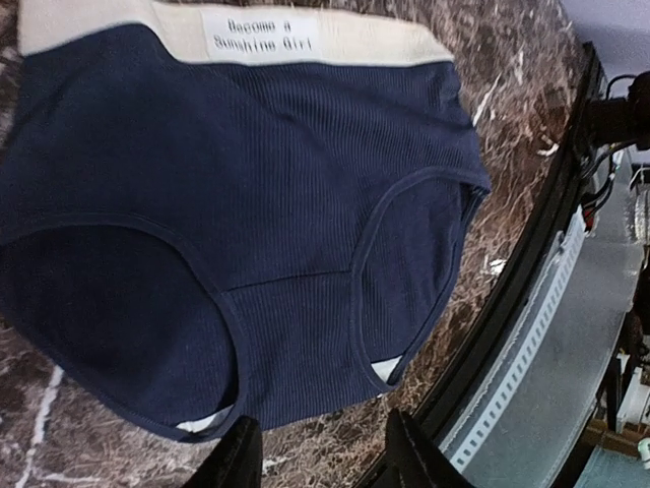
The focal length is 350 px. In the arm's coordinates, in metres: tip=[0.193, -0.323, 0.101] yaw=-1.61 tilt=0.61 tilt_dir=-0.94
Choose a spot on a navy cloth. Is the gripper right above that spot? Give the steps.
Navy cloth: pixel (229, 234)
Spot straight below the gripper: (244, 350)
Error right in the image ≈ -0.005 m
Error up in the image ≈ 0.057 m
Image right, in the arm's axes = (cos(yaw), sin(yaw)) = (cos(-1.61), sin(-1.61)) = (-0.039, -0.999)
Image up, in the arm's axes = (-sin(yaw), cos(yaw)) = (0.999, -0.039)
Move = error right × image right + error up × image up = -0.005 × (-0.039, -0.999) + 0.057 × (0.999, -0.039) = (0.057, 0.003) m
Target = tip + move = (0.193, -0.323) + (0.057, 0.003) = (0.250, -0.320) m
Length of the move = √(0.057² + 0.003²) = 0.057 m
Lined up (within 0.02 m)? 0.057 ≥ 0.02, so no
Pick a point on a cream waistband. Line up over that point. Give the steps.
Cream waistband: pixel (201, 33)
Spot straight below the gripper: (244, 350)
Error right in the image ≈ -0.021 m
Error up in the image ≈ 0.158 m
Image right, in the arm's axes = (cos(yaw), sin(yaw)) = (cos(-1.61), sin(-1.61)) = (-0.039, -0.999)
Image up, in the arm's axes = (-sin(yaw), cos(yaw)) = (0.999, -0.039)
Move = error right × image right + error up × image up = -0.021 × (-0.039, -0.999) + 0.158 × (0.999, -0.039) = (0.159, 0.015) m
Target = tip + move = (0.193, -0.323) + (0.159, 0.015) = (0.352, -0.308) m
Length of the move = √(0.159² + 0.015²) = 0.160 m
Lined up already (within 0.02 m)? 0.160 ≥ 0.02, so no
